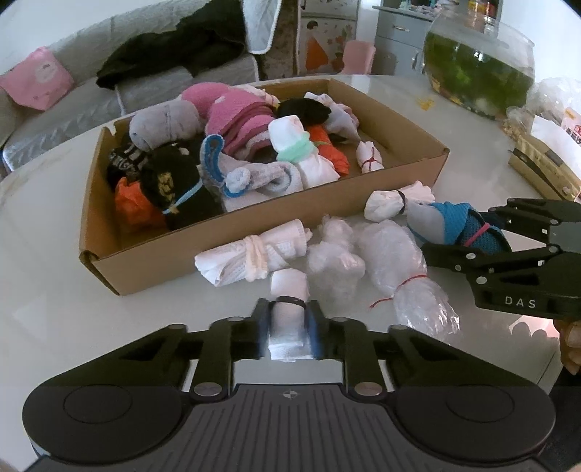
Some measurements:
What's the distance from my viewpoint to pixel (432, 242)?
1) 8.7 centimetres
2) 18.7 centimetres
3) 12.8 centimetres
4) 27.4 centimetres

2)

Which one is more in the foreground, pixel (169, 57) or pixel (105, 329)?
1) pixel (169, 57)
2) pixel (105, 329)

2)

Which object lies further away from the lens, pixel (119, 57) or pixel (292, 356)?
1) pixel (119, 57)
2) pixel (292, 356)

1)

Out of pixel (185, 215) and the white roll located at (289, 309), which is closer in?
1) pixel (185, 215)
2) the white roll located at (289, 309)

2)

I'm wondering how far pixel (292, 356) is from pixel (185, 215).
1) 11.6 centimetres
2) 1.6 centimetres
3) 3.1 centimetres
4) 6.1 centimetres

1)

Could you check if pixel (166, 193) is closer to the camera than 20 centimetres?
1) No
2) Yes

2)

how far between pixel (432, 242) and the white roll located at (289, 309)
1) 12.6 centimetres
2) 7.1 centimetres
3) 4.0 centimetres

1)

